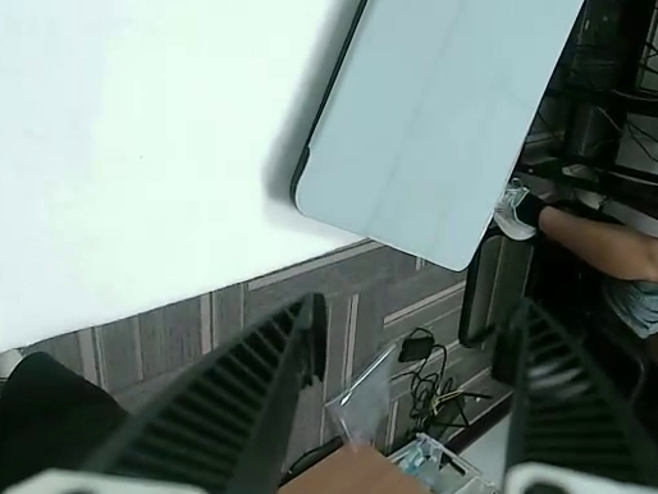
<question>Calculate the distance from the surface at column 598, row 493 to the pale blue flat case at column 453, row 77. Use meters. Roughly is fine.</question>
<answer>Approximately 0.30 m.</answer>
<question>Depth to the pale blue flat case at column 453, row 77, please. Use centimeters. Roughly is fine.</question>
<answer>The pale blue flat case at column 453, row 77 sits about 35 cm away.</answer>
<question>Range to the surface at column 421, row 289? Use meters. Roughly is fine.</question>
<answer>1.63 m, roughly.</answer>
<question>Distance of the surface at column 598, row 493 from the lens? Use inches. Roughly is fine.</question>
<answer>That's 3 in.</answer>
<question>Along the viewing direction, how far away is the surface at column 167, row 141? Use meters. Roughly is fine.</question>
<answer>Approximately 0.26 m.</answer>
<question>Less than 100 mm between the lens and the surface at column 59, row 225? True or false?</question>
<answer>false</answer>
